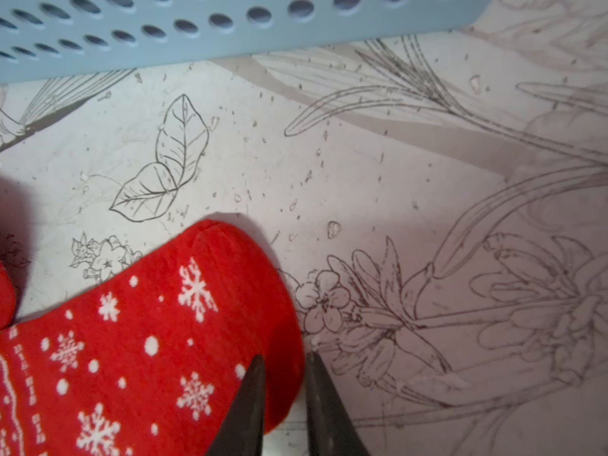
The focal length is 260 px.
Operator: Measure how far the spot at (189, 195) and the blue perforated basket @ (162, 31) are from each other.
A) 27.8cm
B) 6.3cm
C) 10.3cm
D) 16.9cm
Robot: B
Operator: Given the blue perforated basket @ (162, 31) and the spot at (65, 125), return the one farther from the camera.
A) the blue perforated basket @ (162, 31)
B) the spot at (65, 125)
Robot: B
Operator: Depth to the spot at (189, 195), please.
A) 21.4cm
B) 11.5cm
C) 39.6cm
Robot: B
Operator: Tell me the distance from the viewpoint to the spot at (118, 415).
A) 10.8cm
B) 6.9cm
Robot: A
